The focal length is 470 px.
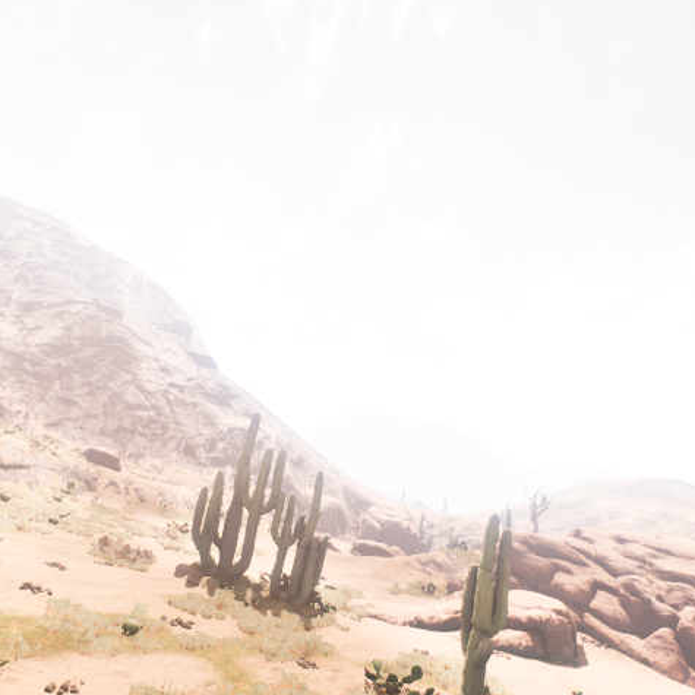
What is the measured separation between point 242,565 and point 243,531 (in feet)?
40.5

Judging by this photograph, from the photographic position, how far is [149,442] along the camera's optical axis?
4263 centimetres

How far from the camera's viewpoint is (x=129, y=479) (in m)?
28.1

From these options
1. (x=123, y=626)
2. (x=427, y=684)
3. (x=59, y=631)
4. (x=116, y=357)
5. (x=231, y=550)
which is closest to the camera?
(x=59, y=631)

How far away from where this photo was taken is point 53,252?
72804 mm

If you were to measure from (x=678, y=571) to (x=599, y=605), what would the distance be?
3472 millimetres

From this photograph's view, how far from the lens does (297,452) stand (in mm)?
55148

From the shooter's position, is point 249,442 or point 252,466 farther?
point 252,466

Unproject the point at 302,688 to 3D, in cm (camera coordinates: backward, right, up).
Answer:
(-770, -78, -551)

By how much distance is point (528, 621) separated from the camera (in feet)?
50.7

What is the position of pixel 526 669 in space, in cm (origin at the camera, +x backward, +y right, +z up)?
(-1330, 466, -859)

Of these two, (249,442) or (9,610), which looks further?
(249,442)

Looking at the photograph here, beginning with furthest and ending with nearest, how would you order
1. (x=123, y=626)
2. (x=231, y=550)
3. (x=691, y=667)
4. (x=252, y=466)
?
(x=252, y=466), (x=691, y=667), (x=231, y=550), (x=123, y=626)

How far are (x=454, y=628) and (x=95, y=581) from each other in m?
10.8

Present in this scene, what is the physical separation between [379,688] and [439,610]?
7.74 meters

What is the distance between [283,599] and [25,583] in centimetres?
700

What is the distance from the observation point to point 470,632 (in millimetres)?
10158

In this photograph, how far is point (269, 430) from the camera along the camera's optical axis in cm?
5568

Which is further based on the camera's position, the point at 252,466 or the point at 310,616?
the point at 252,466

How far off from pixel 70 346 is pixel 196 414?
16.3m

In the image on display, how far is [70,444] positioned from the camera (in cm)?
3604

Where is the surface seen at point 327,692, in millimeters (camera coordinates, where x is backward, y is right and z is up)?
(-7940, -394, -5722)

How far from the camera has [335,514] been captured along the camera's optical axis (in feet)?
156
